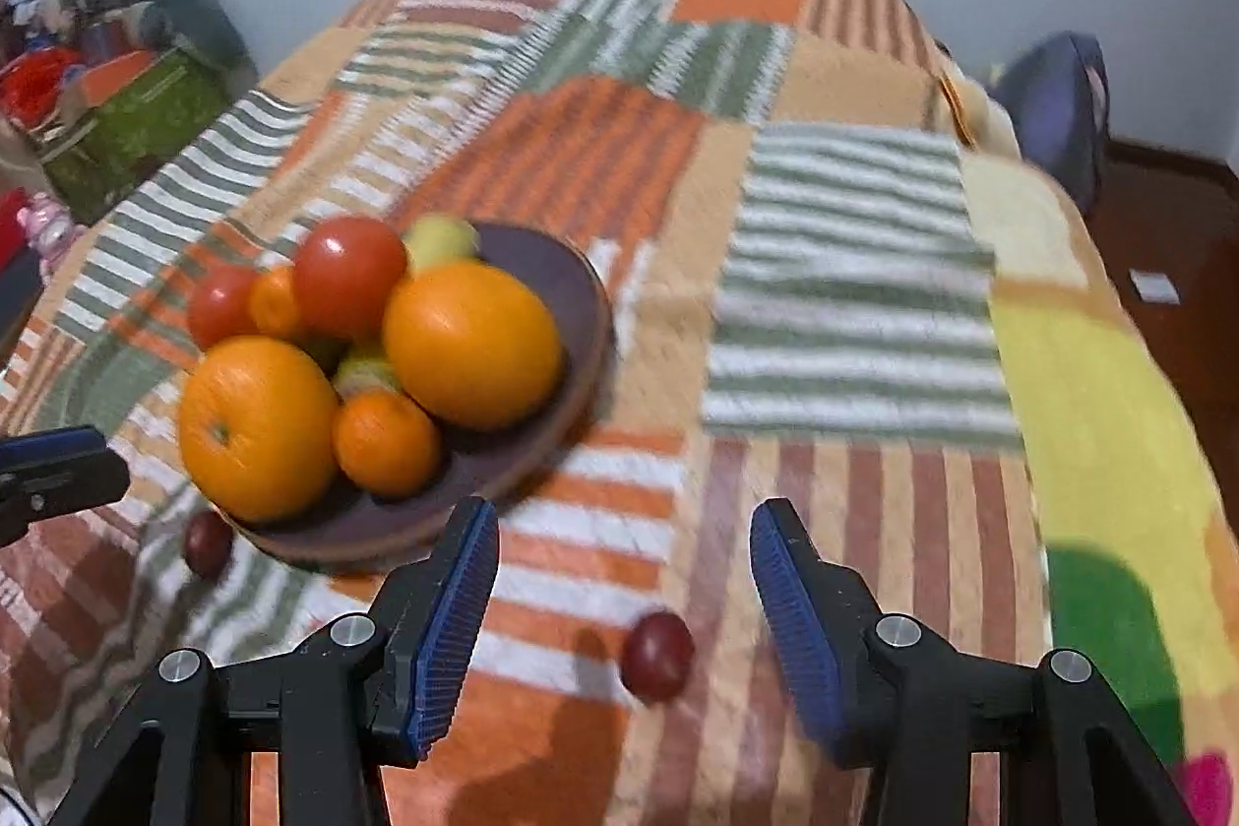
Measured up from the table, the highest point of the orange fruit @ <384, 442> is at 34 mm.
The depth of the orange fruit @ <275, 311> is 215 mm.
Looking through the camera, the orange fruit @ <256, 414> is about 174 mm away.
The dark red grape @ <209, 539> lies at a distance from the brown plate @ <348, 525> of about 68 mm.
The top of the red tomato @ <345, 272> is 72 mm above the table.
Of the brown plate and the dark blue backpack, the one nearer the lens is the brown plate.
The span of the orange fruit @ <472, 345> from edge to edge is 56 mm.
